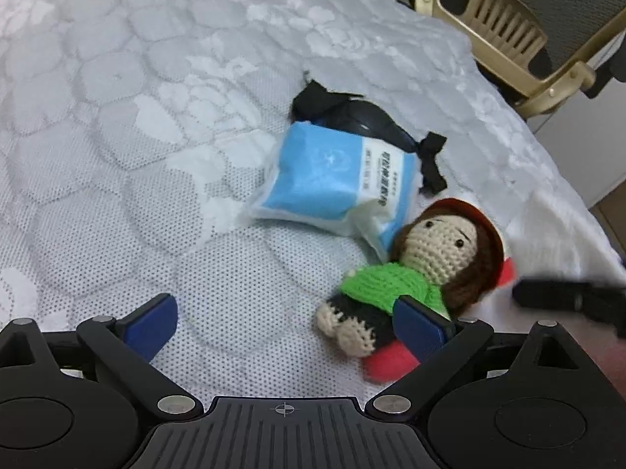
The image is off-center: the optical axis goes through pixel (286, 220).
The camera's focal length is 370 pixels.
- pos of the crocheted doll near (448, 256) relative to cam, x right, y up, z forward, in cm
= (10.2, -2.9, 21.2)
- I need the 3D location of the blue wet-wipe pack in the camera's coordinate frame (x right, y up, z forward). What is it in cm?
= (3.7, 1.7, 23.2)
